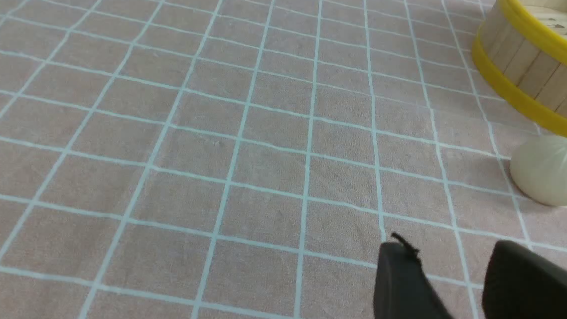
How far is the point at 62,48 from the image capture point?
0.323 metres

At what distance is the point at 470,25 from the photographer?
0.503 metres

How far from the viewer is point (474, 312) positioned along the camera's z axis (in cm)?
24.2

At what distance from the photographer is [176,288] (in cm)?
21.3

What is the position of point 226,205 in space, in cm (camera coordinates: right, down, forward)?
(-3.2, 2.6, 25.5)

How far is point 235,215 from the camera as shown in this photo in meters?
0.252

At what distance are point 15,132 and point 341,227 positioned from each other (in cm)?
19.6

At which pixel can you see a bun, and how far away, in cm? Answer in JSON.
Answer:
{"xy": [551, 170], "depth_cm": 30.1}

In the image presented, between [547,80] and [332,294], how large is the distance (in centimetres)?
26.9

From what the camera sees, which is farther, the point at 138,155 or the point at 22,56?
the point at 22,56

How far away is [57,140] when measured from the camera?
26.1 centimetres

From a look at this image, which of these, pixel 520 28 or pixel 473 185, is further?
pixel 520 28

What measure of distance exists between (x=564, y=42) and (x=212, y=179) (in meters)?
0.291

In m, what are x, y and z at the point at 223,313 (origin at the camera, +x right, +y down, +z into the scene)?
(-0.028, 0.072, 0.210)

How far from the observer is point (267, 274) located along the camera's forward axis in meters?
0.230

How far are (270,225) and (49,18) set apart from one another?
245 millimetres

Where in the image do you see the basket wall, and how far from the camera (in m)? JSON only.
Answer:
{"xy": [531, 72], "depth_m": 0.378}

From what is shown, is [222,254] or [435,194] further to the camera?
[435,194]

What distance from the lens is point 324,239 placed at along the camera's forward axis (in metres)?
0.254
